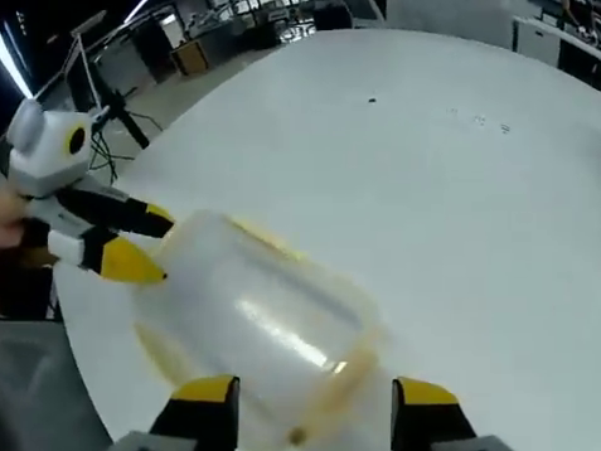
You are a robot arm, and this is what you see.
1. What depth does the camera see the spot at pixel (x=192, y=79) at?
The camera is separated from the spot at pixel (x=192, y=79) by 3677 mm.
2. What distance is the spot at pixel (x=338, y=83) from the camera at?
The spot at pixel (x=338, y=83) has a depth from the camera of 456 mm.
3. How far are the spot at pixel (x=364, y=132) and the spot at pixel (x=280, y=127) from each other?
The Euclidean distance from the spot at pixel (x=364, y=132) to the spot at pixel (x=280, y=127) measures 138 mm.
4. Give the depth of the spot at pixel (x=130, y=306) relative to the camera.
From where the picture was taken, the spot at pixel (x=130, y=306) is about 272 mm away.
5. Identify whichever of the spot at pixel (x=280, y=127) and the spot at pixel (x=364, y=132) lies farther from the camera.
Measured from the camera, the farther of the spot at pixel (x=280, y=127) and the spot at pixel (x=364, y=132) is the spot at pixel (x=280, y=127).
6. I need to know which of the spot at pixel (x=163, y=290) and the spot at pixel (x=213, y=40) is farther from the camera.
From the camera's viewpoint, the farther of the spot at pixel (x=163, y=290) and the spot at pixel (x=213, y=40) is the spot at pixel (x=213, y=40).
